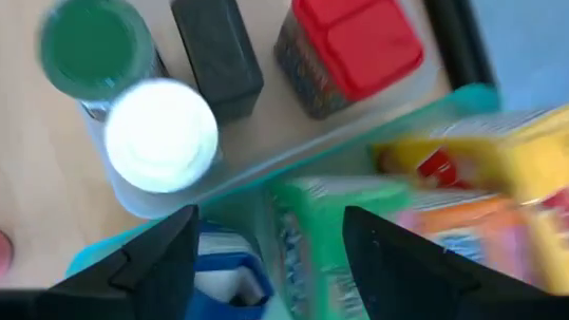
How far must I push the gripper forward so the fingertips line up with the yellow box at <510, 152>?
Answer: 1.1 in
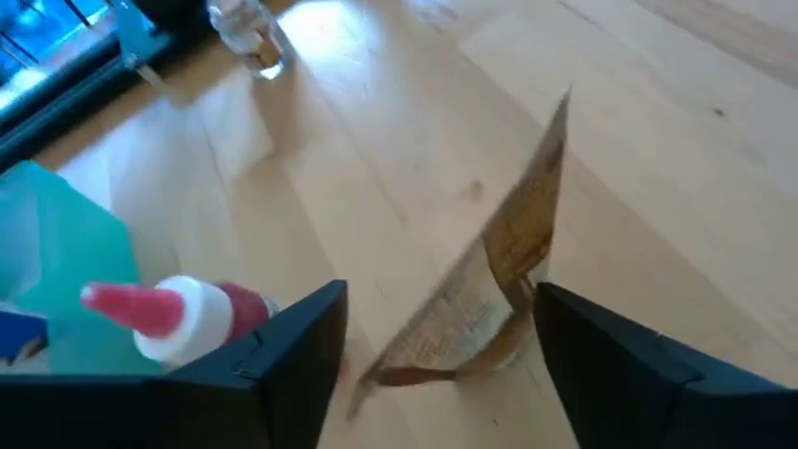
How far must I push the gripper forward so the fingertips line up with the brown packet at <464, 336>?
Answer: 0.5 in
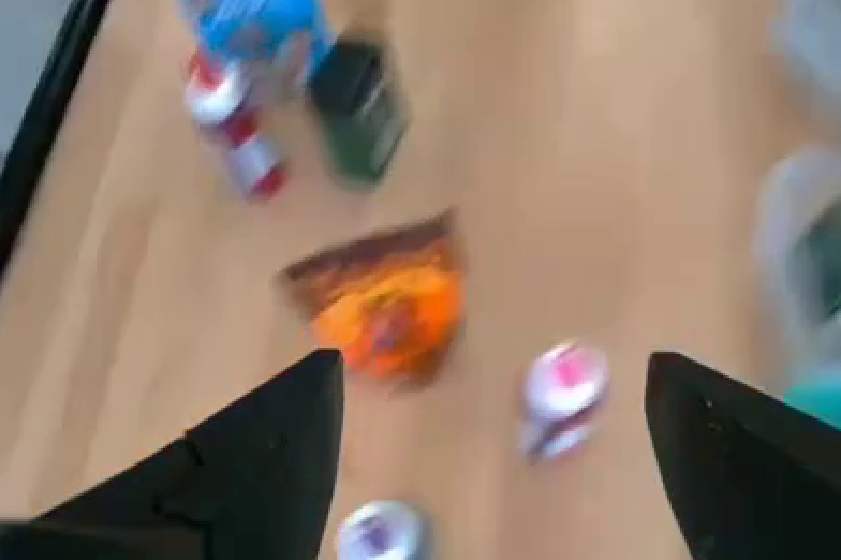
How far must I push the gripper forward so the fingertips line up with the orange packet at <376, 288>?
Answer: 8.1 in
